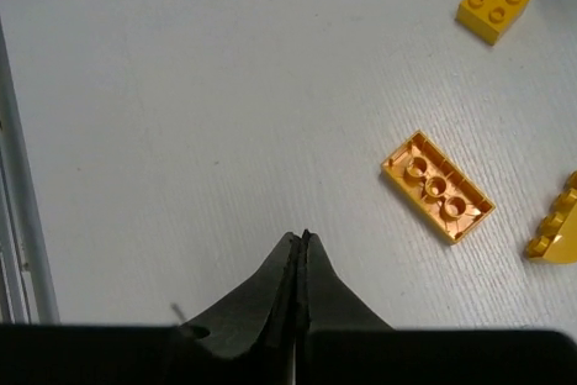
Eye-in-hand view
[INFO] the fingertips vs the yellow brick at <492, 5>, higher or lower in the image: lower
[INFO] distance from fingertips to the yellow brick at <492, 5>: 229 millimeters
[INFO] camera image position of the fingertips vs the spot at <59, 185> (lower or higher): lower
